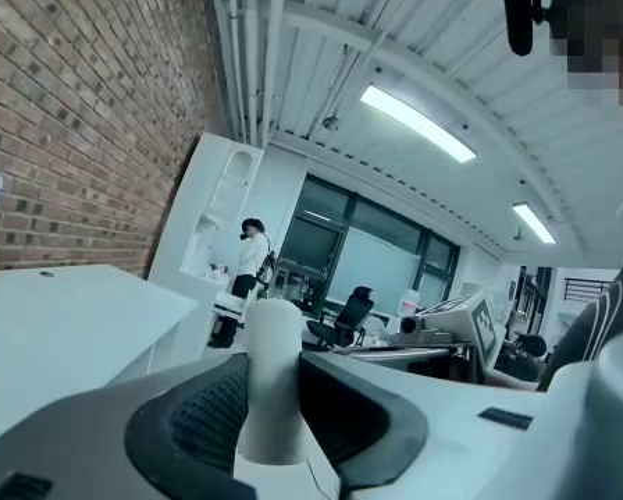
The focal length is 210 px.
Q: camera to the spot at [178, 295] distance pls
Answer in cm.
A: The spot at [178, 295] sits about 98.6 centimetres away.
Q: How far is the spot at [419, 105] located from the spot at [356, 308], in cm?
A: It's about 259.7 centimetres.
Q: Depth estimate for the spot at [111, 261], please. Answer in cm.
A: About 96.4 centimetres from the camera.
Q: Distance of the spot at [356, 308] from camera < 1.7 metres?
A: no
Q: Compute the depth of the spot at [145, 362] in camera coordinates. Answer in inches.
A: That's 24.8 inches.
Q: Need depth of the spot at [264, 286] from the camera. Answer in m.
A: The spot at [264, 286] sits about 2.290 metres away.
